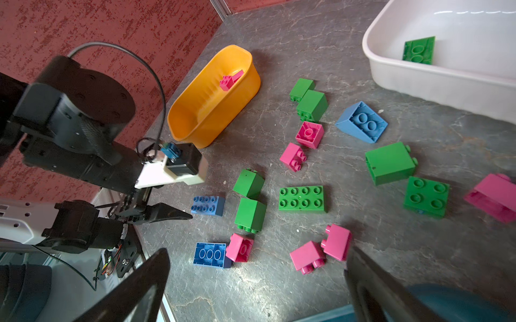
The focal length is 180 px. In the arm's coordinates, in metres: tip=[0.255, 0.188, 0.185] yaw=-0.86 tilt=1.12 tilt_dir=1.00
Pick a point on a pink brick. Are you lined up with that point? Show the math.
Pink brick: at (309, 257)
Where the gripper would land if lowered straight down: (324, 270)
Error right in the image ~ -0.009 m
Error up in the image ~ 0.011 m
Image right, in the arm's axes = (cos(yaw), sin(yaw)) = (cos(-0.86), sin(-0.86)) = (0.652, -0.758)
Image up, in the arm's axes = (-sin(yaw), cos(yaw)) = (0.758, 0.652)
Move = error right * image right + error up * image up = -0.009 * (0.652, -0.758) + 0.011 * (0.758, 0.652) = (0.002, 0.014) m
Target = tip + move = (0.255, 0.188) + (0.002, 0.014) = (0.257, 0.202) m
Distance to move = sqrt(0.002**2 + 0.014**2) = 0.014 m
Lined up (within 0.02 m)? 0.014 < 0.02, so yes
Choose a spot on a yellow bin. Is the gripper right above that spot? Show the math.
Yellow bin: at (219, 104)
Where the gripper would land if lowered straight down: (324, 270)
Error right in the image ~ -0.139 m
Error up in the image ~ 0.279 m
Image right, in the arm's axes = (cos(yaw), sin(yaw)) = (cos(-0.86), sin(-0.86)) = (0.652, -0.758)
Image up, in the arm's axes = (-sin(yaw), cos(yaw)) = (0.758, 0.652)
Move = error right * image right + error up * image up = -0.139 * (0.652, -0.758) + 0.279 * (0.758, 0.652) = (0.121, 0.287) m
Target = tip + move = (0.255, 0.188) + (0.121, 0.287) = (0.376, 0.475) m
Distance to move = sqrt(0.121**2 + 0.287**2) = 0.311 m
Lined up (within 0.02 m)? 0.311 >= 0.02, so no
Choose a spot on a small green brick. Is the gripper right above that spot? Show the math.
Small green brick: at (427, 192)
Where the gripper would land if lowered straight down: (324, 270)
Error right in the image ~ 0.121 m
Error up in the image ~ 0.061 m
Image right, in the arm's axes = (cos(yaw), sin(yaw)) = (cos(-0.86), sin(-0.86)) = (0.652, -0.758)
Image up, in the arm's axes = (-sin(yaw), cos(yaw)) = (0.758, 0.652)
Move = error right * image right + error up * image up = 0.121 * (0.652, -0.758) + 0.061 * (0.758, 0.652) = (0.125, -0.052) m
Target = tip + move = (0.255, 0.188) + (0.125, -0.052) = (0.380, 0.136) m
Distance to move = sqrt(0.125**2 + (-0.052)**2) = 0.135 m
Lined up (within 0.02 m)? 0.135 >= 0.02, so no
